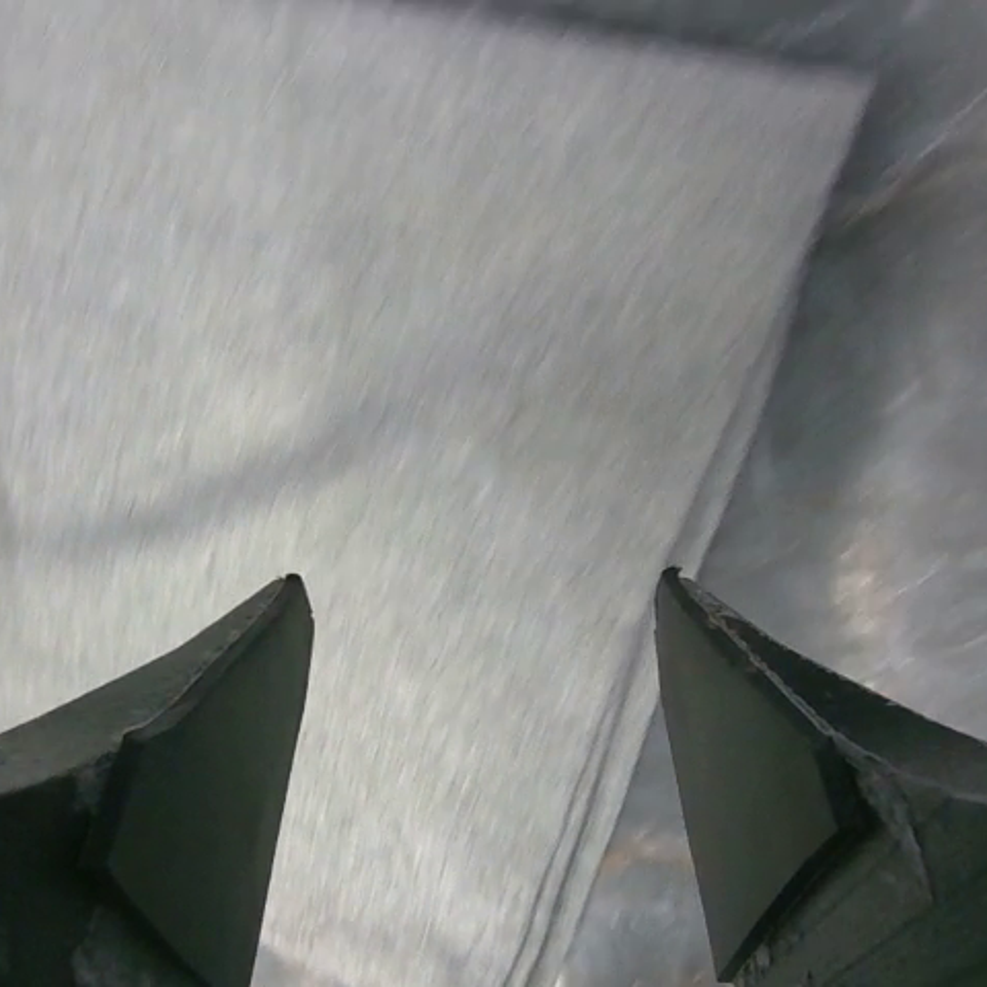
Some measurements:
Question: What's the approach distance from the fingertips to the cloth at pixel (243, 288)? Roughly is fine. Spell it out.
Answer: Eight centimetres.

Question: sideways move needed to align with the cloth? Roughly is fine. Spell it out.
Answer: Five centimetres to the left.

